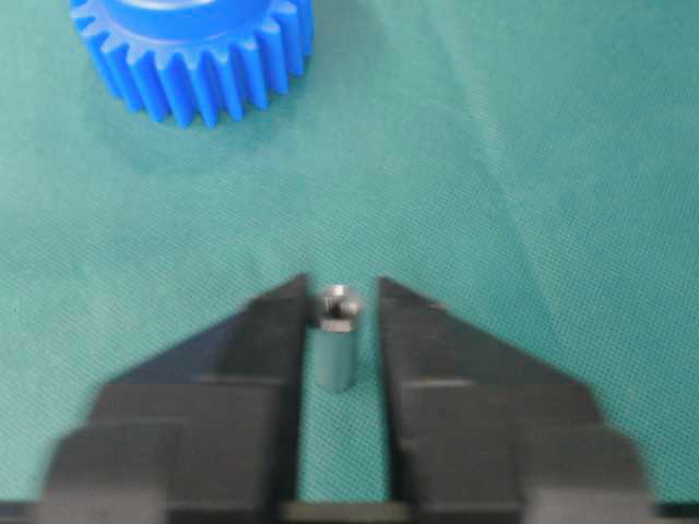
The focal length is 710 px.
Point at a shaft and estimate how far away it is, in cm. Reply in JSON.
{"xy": [338, 337], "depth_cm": 15.9}
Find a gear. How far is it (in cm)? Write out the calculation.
Position in the image: (192, 50)
Edge pixels: (94, 63), (303, 63)
Apparent span = 303 - 94 = 209 px
Physical span ≈ 6.8 cm
Depth = focal length × physical span / apparent span = 710 × 6.8 / 209 = 23.1 cm
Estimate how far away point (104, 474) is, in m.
0.078
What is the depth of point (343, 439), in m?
0.192
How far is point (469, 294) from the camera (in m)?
0.211
